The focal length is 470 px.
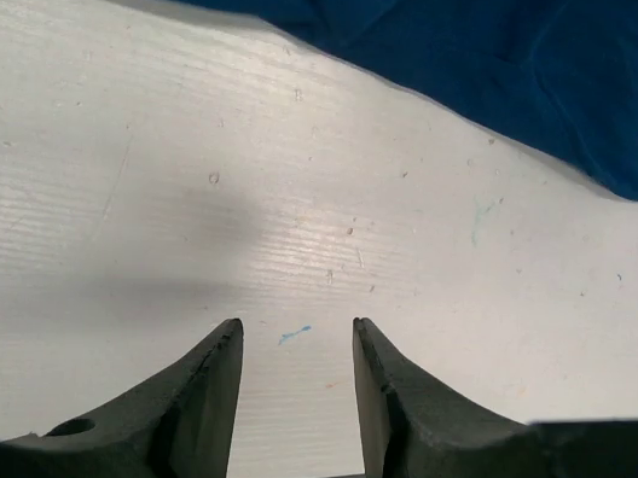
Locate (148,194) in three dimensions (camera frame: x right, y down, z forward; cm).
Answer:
(-6.4, -1.7, 17.8)

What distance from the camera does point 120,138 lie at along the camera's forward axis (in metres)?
0.17

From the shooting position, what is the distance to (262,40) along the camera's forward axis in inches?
7.02

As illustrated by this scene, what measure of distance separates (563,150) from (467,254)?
0.07 metres

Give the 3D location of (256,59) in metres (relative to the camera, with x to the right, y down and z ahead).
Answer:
(-0.024, -0.068, 0.179)

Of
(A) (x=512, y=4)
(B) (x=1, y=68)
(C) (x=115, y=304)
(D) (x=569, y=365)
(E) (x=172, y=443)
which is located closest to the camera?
(E) (x=172, y=443)

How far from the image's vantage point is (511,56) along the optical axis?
217mm

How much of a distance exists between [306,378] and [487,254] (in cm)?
11.3

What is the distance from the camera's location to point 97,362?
187 mm

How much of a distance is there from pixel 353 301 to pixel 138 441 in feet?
0.55

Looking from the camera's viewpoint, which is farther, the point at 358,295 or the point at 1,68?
the point at 358,295

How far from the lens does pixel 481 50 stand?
0.689ft

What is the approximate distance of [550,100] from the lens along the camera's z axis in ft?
0.76

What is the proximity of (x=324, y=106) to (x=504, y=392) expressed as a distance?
20.2 centimetres

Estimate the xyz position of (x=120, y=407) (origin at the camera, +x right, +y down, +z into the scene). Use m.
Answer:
(-0.035, 0.029, 0.081)

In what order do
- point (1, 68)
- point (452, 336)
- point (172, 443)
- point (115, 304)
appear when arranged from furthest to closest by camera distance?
point (452, 336)
point (115, 304)
point (1, 68)
point (172, 443)

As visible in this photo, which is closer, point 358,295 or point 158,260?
point 158,260

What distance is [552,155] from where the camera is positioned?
9.56 inches

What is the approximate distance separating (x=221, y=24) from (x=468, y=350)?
203 mm

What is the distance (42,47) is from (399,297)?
17.7 centimetres

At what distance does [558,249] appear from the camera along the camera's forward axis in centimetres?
26.4

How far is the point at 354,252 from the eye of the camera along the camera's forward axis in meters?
0.22

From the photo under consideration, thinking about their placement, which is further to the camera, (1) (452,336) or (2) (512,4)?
(1) (452,336)
